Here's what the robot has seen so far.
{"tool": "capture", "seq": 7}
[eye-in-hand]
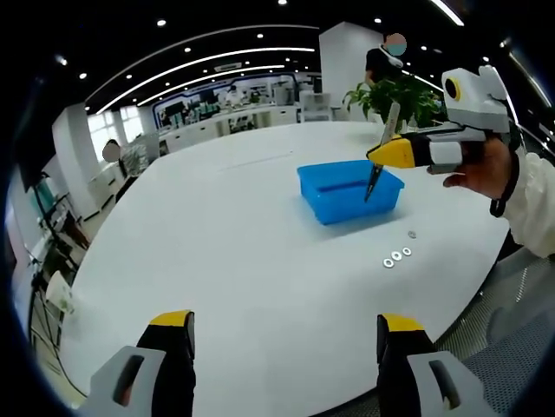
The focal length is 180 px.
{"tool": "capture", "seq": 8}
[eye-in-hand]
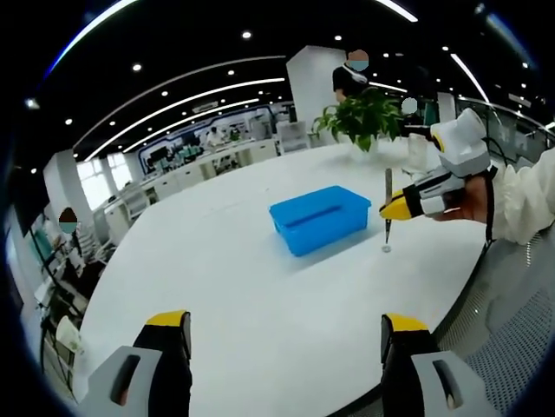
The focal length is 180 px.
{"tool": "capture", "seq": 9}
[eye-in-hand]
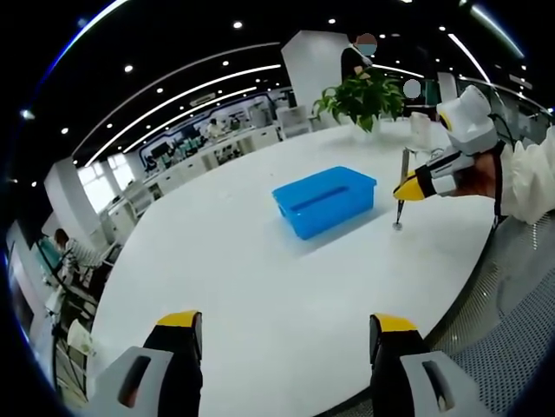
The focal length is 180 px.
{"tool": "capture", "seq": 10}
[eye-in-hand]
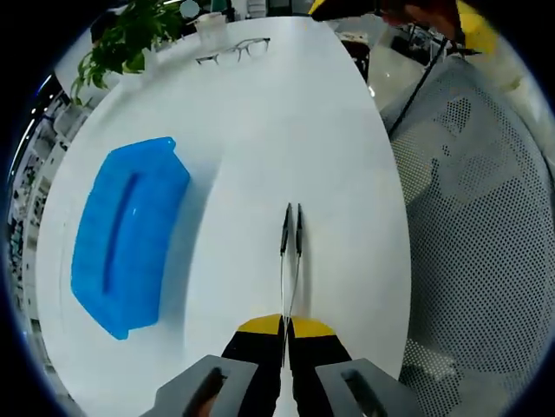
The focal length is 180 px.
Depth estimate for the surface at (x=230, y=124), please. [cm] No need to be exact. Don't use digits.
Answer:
nineteen centimetres
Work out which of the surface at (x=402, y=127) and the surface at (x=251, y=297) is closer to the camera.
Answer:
the surface at (x=251, y=297)
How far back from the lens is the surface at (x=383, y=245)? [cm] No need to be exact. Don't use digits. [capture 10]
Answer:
fourteen centimetres
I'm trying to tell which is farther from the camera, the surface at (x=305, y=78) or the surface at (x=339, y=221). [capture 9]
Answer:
the surface at (x=305, y=78)
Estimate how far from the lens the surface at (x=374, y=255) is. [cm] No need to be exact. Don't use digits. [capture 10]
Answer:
fourteen centimetres
